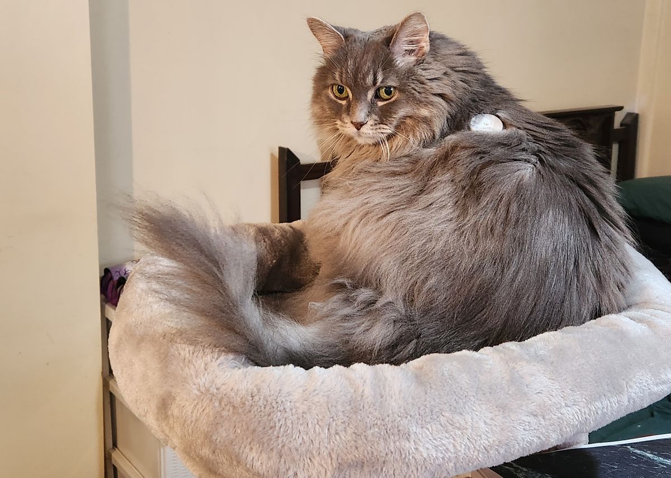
From the lens, the dark wood furniture at (573, 120) is about 4.9 ft away.
